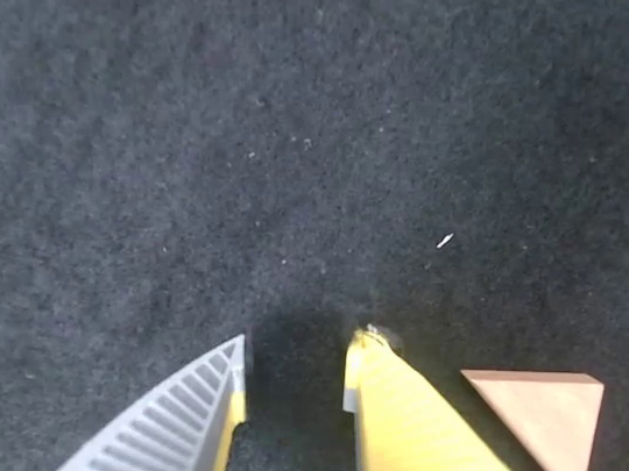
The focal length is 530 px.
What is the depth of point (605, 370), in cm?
13.6
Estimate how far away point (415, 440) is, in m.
0.088
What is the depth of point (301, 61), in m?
0.117
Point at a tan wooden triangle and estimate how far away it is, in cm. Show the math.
Position in the image: (548, 419)
Endpoints: (519, 439), (592, 377)
Size in pixels = sqrt((592 - 519)^2 + (439 - 377)^2) = 96 px
Physical size ≈ 2.4 cm
Distance = focal length * physical size / size in pixels = 530 * 2.4 / 96 = 13.2 cm
